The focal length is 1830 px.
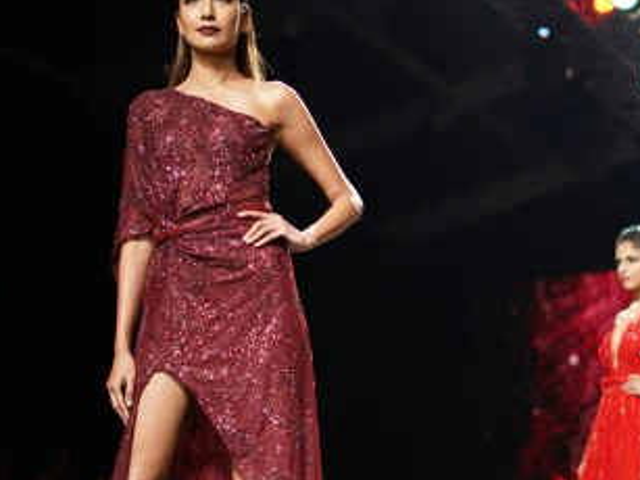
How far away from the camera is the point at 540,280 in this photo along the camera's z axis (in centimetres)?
1456

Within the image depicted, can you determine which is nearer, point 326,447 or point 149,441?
point 149,441

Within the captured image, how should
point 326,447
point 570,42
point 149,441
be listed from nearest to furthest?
point 149,441 < point 570,42 < point 326,447

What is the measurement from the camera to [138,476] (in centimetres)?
307

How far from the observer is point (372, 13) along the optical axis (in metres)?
9.69

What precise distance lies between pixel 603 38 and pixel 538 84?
444 millimetres

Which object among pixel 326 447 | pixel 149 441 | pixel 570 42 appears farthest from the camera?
pixel 326 447

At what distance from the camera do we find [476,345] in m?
14.6

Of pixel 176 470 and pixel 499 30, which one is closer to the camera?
pixel 176 470

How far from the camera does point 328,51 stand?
10.7 metres

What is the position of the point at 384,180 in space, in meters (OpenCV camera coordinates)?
(0.45, -0.42, 12.85)

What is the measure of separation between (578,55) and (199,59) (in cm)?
766

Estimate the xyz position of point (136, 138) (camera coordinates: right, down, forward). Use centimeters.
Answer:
(-31, -17, 320)

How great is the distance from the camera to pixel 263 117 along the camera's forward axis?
3.20 m

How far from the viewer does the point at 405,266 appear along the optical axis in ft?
46.0

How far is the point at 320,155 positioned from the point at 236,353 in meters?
0.42

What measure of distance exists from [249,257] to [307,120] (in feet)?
0.89

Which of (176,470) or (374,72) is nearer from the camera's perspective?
(176,470)

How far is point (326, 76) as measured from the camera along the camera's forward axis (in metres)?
10.9

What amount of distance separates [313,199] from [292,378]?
28.9ft

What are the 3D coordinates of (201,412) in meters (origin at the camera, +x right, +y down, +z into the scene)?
(-0.21, 0.30, 3.20)

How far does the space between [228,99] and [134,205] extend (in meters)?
0.25

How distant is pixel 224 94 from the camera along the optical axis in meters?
3.21
